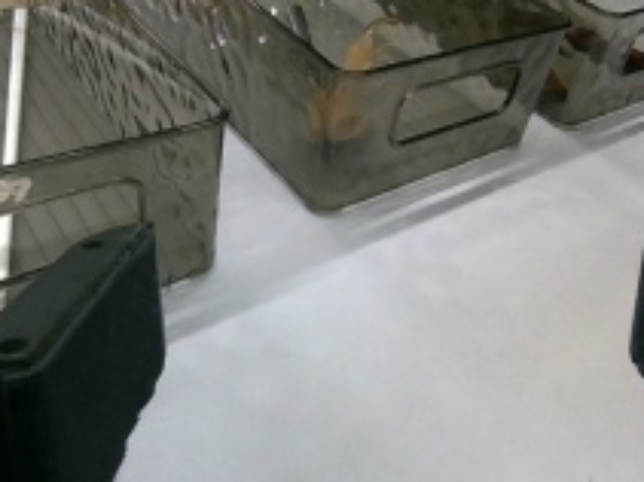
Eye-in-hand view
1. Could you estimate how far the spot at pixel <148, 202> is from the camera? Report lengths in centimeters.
Approximately 23.1 cm.
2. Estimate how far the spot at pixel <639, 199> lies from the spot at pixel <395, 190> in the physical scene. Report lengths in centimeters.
Approximately 14.0 cm.
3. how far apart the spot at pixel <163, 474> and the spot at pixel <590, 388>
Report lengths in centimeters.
Approximately 16.2 cm.
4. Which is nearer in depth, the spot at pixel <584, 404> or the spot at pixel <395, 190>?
The spot at pixel <584, 404>.
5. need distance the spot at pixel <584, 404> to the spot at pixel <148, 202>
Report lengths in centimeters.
Approximately 17.9 cm.
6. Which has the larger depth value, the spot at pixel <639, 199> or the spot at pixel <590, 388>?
The spot at pixel <639, 199>.
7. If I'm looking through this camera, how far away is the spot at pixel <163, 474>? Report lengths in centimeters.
Approximately 21.2 cm.
